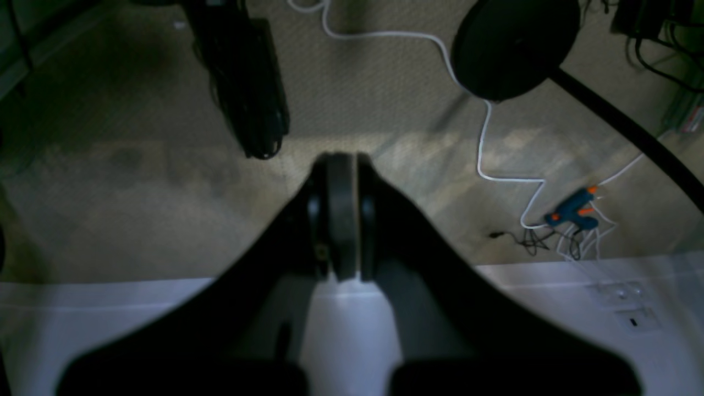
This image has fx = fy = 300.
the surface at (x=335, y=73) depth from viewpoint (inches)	13.5
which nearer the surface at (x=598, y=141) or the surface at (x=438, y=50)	surface at (x=438, y=50)
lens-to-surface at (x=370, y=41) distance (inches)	12.7
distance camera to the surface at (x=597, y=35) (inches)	13.2
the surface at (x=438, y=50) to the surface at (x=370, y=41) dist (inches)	3.0
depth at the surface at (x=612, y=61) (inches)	14.0
